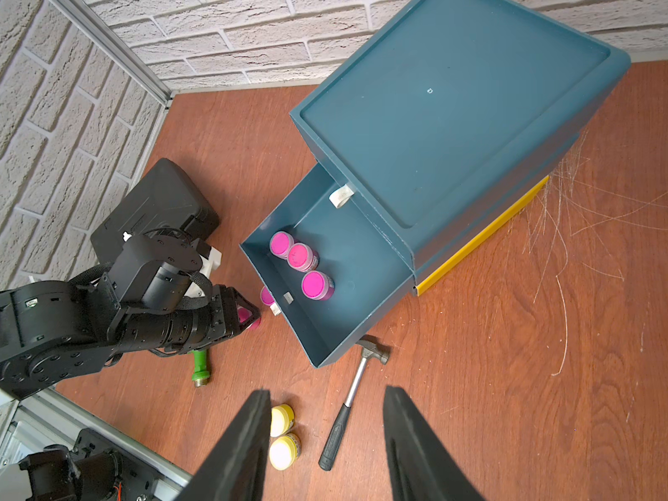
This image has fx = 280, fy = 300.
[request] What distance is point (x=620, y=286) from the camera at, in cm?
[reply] around 34 cm
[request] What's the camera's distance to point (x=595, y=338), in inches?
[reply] around 13 in
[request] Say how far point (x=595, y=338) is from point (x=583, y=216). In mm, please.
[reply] around 143 mm
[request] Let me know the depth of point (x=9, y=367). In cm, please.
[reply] around 20 cm
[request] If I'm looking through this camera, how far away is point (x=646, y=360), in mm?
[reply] around 316 mm
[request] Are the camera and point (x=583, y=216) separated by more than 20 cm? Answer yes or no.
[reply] yes
